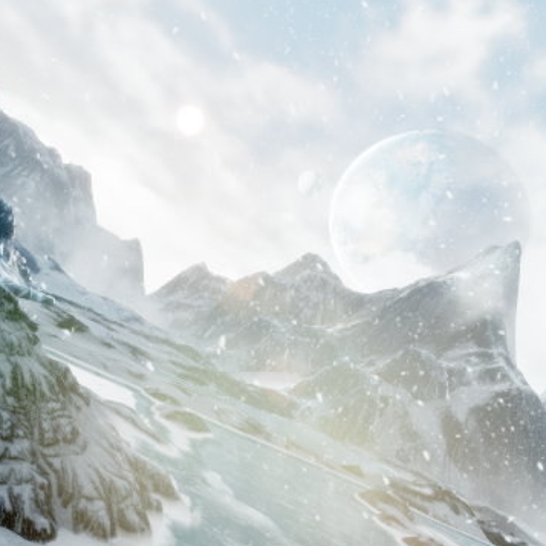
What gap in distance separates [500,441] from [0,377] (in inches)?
1639

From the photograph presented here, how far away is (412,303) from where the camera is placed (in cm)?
6287

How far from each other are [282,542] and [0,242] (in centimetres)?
1756

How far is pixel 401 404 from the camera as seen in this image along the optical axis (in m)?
39.7

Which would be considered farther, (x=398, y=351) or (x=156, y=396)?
(x=398, y=351)

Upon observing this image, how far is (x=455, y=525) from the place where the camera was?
12832 millimetres

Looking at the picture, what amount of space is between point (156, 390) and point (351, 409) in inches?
1044

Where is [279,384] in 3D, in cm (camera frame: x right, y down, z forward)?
(53, 1016, 4265)

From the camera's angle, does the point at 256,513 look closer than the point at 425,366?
Yes

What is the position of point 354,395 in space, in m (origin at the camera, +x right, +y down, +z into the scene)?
(6.12, 9.46, 36.37)

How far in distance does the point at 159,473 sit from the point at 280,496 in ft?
14.2

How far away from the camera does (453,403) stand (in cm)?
4120

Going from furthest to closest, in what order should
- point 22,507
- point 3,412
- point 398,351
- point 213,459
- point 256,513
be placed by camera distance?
point 398,351
point 213,459
point 256,513
point 3,412
point 22,507

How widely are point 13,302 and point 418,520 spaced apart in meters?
9.63

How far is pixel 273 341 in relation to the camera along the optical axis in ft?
161

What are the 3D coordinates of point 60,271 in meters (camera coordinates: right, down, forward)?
(-30.22, 0.21, 69.09)

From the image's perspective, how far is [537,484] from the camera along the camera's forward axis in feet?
116

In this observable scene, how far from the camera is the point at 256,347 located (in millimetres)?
48538

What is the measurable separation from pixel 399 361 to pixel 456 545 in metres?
35.1

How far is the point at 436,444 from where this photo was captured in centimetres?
3620

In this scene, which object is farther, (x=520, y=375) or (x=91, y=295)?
(x=91, y=295)

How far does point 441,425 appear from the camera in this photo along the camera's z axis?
38.4 m

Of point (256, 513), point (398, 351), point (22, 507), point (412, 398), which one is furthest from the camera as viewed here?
point (398, 351)
